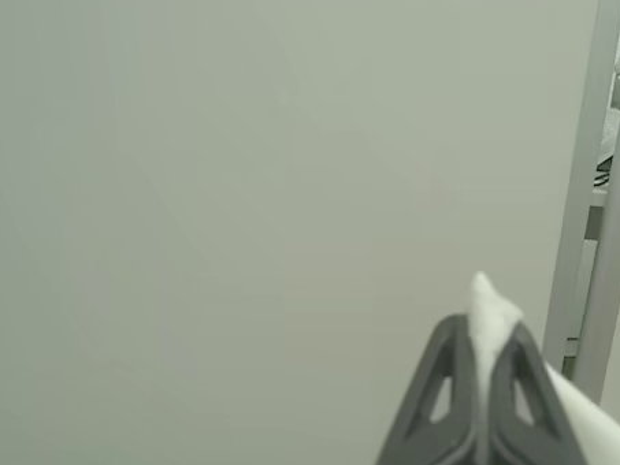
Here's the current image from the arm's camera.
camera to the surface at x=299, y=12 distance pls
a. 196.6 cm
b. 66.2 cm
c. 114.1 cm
b

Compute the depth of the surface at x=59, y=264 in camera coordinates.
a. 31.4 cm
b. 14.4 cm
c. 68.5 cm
c

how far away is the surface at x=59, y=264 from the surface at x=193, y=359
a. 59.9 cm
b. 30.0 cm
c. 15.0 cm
c

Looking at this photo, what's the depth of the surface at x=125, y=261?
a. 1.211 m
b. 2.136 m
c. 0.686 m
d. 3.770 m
c

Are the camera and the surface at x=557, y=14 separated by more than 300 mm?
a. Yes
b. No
a

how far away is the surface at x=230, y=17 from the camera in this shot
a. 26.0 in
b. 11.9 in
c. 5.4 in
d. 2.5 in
a

